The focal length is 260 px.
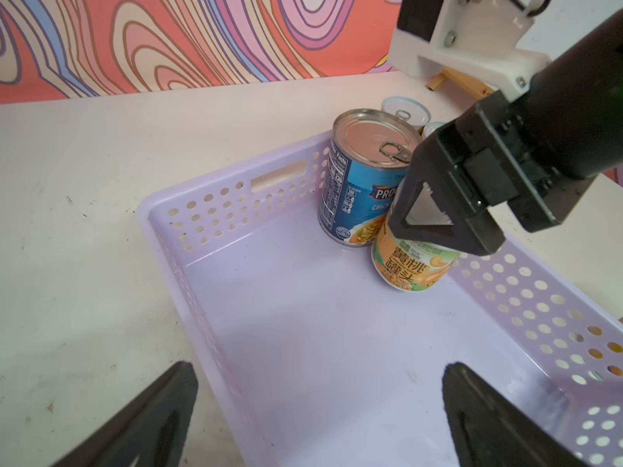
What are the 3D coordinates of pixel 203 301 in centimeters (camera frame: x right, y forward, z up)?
(-10.0, 24.7, -5.8)

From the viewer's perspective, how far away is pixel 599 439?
185mm

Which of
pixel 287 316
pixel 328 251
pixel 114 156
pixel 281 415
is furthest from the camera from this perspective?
pixel 114 156

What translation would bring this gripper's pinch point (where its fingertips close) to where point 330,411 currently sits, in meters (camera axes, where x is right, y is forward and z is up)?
(0.013, 0.112, -0.083)

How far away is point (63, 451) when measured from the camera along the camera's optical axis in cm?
18.1

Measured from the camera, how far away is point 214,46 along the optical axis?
0.460 metres

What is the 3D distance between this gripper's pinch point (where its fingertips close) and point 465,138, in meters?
0.130

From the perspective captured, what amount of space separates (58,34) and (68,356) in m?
0.422

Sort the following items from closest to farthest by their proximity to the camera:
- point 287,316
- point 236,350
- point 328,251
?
point 236,350
point 287,316
point 328,251

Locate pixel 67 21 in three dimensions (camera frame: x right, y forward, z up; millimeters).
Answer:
(-340, 368, 277)

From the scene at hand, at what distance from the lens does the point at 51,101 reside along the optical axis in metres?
0.390

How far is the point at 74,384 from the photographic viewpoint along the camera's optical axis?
201mm

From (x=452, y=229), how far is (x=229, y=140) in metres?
0.329

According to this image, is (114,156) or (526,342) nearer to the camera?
(526,342)

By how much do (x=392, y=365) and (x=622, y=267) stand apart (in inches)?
14.10

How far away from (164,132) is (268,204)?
220mm

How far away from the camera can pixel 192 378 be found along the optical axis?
95 mm

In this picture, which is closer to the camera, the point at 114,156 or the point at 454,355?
the point at 454,355

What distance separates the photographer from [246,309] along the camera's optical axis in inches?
9.68

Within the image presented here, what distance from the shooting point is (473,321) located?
264 mm

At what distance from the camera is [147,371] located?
0.691 ft

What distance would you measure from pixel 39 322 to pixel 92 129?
26.0cm

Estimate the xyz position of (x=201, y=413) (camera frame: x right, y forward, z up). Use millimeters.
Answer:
(-82, 199, -126)

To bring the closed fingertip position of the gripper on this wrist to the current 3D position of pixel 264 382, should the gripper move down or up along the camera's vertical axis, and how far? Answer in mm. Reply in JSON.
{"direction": "down", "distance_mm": 64}

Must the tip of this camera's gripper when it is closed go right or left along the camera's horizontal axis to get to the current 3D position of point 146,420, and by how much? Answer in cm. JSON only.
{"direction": "left", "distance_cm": 4.9}

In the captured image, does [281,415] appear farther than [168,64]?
No

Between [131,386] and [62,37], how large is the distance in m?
0.462
